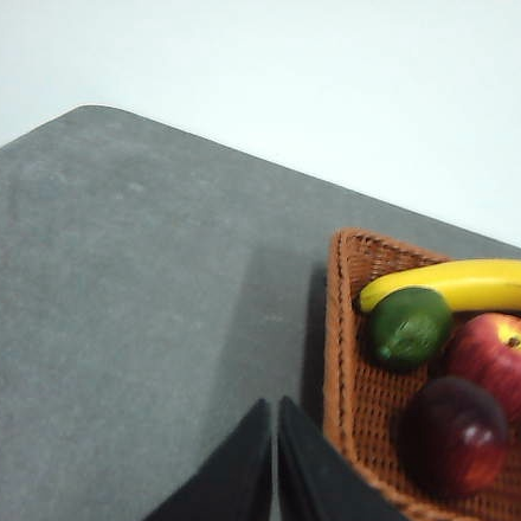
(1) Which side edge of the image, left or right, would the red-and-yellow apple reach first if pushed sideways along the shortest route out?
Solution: right
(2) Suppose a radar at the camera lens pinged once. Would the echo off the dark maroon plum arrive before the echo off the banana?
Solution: yes
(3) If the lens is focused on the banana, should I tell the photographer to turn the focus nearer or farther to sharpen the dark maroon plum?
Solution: nearer
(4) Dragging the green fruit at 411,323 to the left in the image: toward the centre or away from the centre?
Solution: toward the centre
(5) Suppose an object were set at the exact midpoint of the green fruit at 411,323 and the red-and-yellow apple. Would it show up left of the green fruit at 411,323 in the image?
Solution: no
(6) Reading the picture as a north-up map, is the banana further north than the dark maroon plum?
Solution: yes
